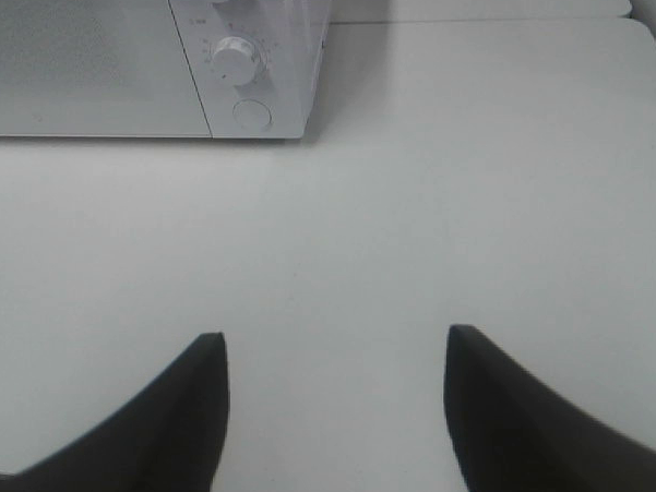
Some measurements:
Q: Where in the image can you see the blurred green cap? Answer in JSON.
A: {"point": null}
